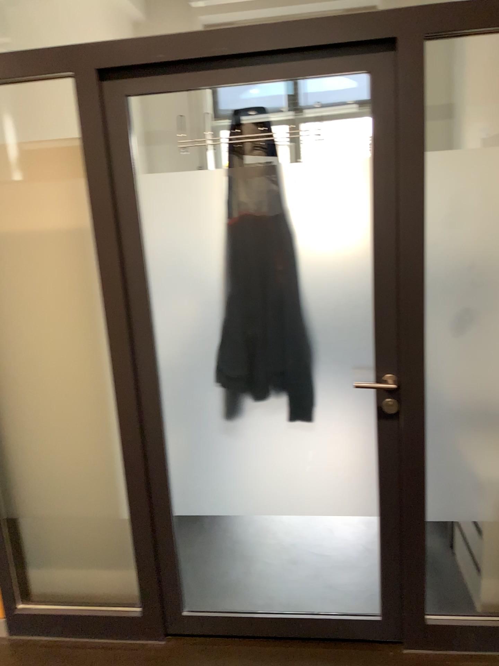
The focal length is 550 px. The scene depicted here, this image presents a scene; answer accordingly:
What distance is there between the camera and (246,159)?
1.81 meters

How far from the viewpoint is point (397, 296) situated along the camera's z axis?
5.71 feet

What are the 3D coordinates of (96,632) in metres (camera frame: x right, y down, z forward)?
(-0.59, 1.19, 2.15)

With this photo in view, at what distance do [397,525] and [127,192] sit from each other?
57.4 inches

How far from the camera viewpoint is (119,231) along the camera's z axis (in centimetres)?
182

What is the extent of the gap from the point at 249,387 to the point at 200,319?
0.30 meters

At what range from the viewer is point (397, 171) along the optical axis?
166 centimetres

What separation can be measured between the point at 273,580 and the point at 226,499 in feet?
2.17

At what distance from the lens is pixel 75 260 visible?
1932 millimetres

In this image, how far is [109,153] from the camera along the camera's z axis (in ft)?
5.78

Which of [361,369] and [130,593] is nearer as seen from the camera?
[361,369]

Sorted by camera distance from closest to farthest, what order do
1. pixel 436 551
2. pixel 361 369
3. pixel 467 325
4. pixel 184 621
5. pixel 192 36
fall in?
1. pixel 192 36
2. pixel 467 325
3. pixel 361 369
4. pixel 184 621
5. pixel 436 551

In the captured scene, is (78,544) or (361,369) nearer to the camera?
(361,369)

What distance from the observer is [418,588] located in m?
1.97

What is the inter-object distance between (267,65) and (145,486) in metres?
1.47

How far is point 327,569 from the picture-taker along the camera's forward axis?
2.45 metres

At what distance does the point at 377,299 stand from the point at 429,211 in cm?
31

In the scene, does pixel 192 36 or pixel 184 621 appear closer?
pixel 192 36

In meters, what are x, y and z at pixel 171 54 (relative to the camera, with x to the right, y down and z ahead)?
(-0.23, -0.82, 1.66)

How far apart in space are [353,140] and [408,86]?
0.69ft

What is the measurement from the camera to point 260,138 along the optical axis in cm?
178

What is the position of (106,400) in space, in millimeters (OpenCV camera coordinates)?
(-515, 272, 2004)

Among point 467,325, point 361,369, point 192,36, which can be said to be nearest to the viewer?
point 192,36
